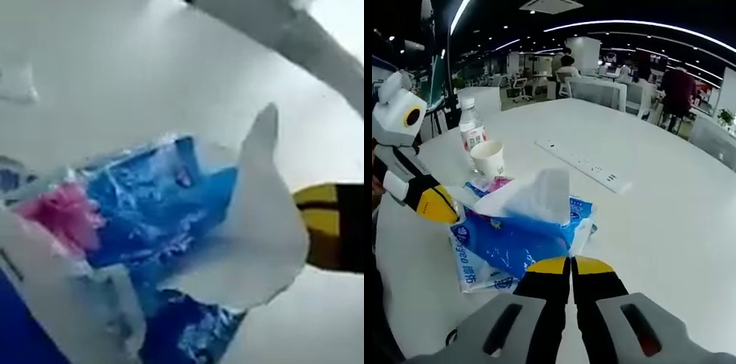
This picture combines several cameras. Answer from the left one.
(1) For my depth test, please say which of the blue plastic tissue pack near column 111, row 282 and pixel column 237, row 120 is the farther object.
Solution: pixel column 237, row 120
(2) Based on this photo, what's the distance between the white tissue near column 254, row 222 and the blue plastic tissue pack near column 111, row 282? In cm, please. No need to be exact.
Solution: 5 cm
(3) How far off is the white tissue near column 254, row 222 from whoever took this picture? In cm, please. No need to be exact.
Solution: 13 cm
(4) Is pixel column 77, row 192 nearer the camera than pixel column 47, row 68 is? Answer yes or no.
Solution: yes
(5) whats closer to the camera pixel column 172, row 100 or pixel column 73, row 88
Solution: pixel column 73, row 88
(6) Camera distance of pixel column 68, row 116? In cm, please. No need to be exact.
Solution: 33 cm
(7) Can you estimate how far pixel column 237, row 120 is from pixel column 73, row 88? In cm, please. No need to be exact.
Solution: 23 cm
